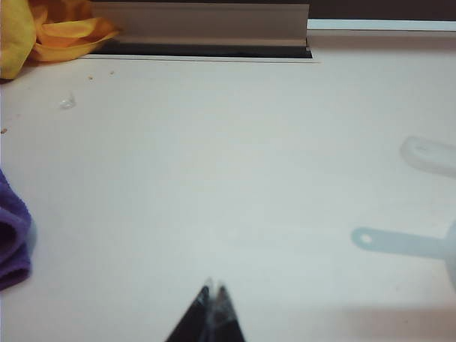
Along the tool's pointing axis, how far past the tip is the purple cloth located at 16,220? 12.1 centimetres
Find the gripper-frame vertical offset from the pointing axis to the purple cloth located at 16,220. down 6.9 centimetres
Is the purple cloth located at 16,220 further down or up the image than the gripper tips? up
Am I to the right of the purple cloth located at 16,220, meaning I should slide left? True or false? true
